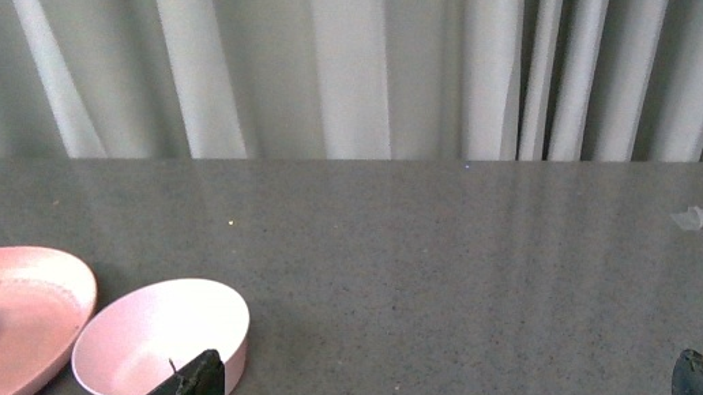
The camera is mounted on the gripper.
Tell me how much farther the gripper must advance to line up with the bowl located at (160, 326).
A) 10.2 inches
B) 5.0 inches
A)
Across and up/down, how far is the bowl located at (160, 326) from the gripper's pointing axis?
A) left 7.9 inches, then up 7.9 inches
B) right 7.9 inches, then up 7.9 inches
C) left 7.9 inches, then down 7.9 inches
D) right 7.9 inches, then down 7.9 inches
C)
